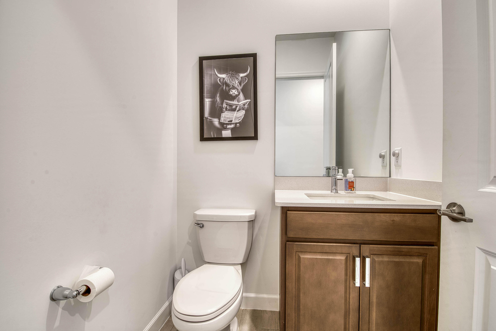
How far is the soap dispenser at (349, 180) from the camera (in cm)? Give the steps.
Edges: (349, 168), (349, 192)
Actual span ≈ 16.4 cm
Span in pixels = 192 − 168 = 24 px
Focal length ≈ 210 px
Distance from the camera = focal length × actual span ÷ span in pixels = 210 × 16.4 ÷ 24 = 143.5 cm
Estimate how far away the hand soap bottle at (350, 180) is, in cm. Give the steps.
Edges: (350, 168), (350, 192)
Actual span ≈ 16.4 cm
Span in pixels = 192 − 168 = 24 px
Distance from the camera = focal length × actual span ÷ span in pixels = 210 × 16.4 ÷ 24 = 143.5 cm
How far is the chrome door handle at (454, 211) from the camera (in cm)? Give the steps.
Edges: (442, 209), (471, 222)
Actual span ≈ 11.0 cm
Span in pixels = √((471 − 442)² + (222 − 209)²) = 32 px
Distance from the camera = focal length × actual span ÷ span in pixels = 210 × 11.0 ÷ 32 = 72.2 cm
